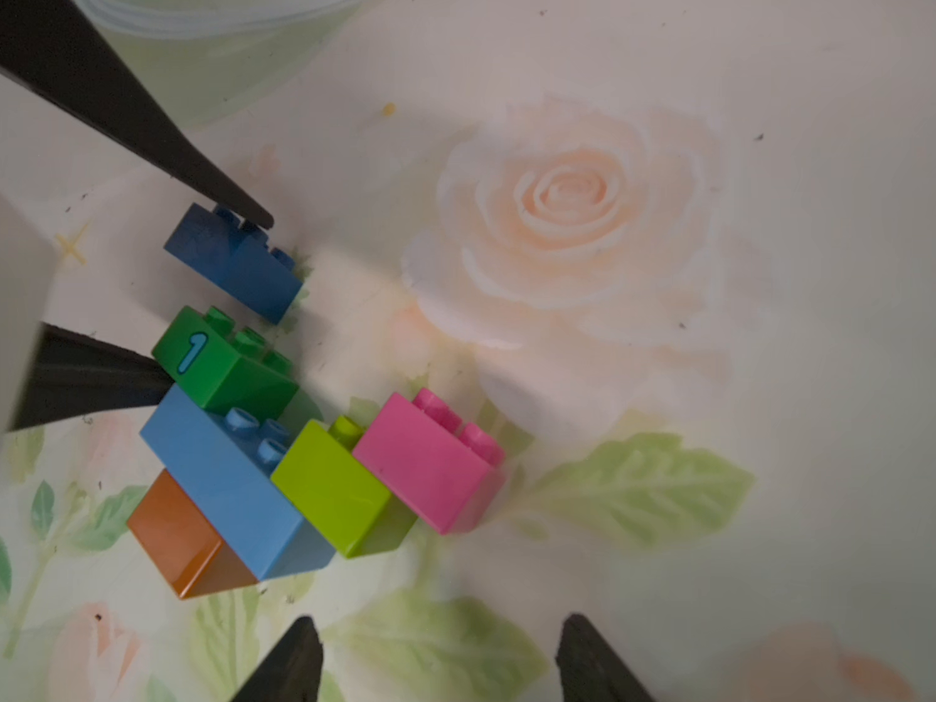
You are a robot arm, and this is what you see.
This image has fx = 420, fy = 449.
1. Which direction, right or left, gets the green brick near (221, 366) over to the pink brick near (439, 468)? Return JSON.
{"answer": "right"}
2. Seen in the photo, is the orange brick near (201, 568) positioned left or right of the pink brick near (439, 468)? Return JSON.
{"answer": "left"}
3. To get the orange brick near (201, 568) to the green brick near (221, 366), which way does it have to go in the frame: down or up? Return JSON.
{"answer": "up"}
